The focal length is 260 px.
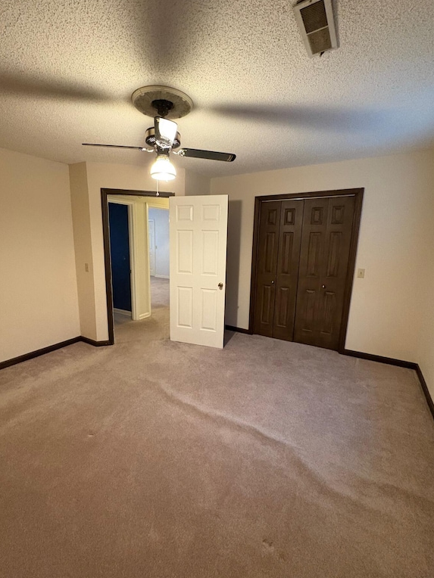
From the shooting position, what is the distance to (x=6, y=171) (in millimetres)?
2603

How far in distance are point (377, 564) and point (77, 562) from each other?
54.3 inches

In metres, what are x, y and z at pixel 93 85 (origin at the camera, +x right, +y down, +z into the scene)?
(-0.75, -1.23, 1.51)

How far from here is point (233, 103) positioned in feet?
5.69

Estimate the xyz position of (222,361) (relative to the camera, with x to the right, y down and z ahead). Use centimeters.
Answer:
(6, 86, 312)

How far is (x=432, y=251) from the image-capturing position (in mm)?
2775

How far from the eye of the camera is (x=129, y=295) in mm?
4614

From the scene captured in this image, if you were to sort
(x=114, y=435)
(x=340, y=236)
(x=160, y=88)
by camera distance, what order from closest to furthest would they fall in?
(x=160, y=88), (x=114, y=435), (x=340, y=236)

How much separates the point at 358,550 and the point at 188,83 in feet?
8.63

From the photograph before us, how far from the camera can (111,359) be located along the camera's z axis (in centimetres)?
309

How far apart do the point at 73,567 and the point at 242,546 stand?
0.78 meters

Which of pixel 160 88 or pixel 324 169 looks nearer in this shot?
pixel 160 88

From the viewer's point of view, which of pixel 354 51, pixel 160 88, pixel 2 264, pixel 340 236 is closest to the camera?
pixel 354 51

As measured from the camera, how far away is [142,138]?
2.39 m

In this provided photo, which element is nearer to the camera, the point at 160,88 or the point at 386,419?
the point at 160,88

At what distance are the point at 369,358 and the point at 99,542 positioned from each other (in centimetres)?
315

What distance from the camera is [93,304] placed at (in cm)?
337

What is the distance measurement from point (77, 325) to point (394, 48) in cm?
402

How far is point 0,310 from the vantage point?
273 centimetres

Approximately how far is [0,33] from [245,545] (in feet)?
8.71

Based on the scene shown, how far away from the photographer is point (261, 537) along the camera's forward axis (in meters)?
1.33

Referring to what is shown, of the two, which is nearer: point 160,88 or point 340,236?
point 160,88

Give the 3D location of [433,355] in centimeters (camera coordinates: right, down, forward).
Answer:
(200, 61, 248)
